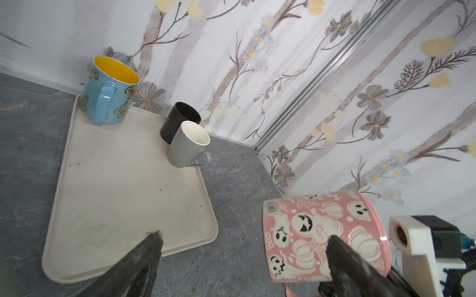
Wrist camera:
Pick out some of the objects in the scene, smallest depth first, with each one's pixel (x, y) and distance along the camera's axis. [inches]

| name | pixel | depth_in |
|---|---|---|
| beige tray | [117, 185] | 12.4 |
| blue mug | [107, 97] | 12.5 |
| white mug | [190, 141] | 15.2 |
| black mug | [181, 112] | 19.4 |

